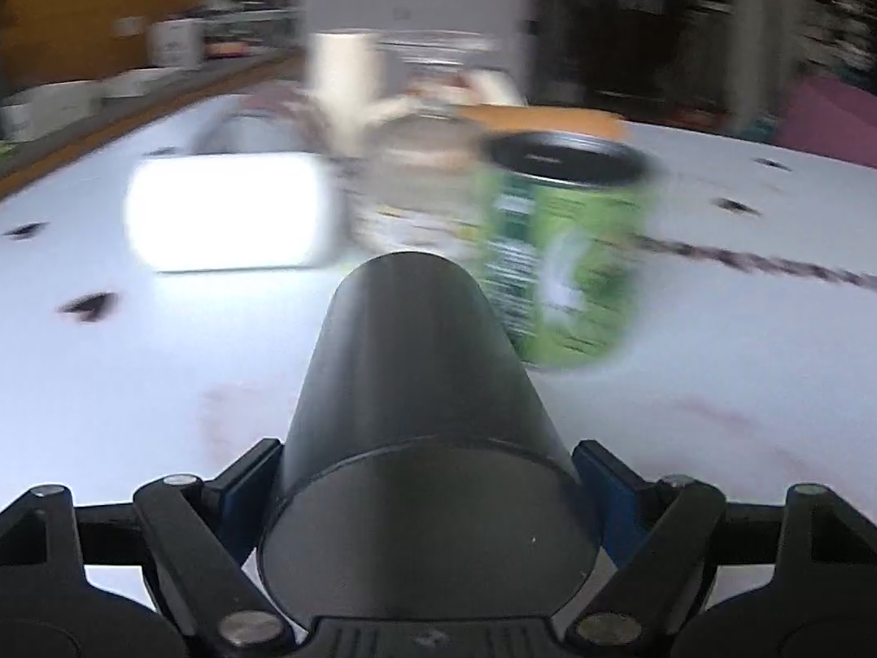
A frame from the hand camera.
depth of the green illustrated tin can: 0.209 metres
the green illustrated tin can est. width: 0.063 metres
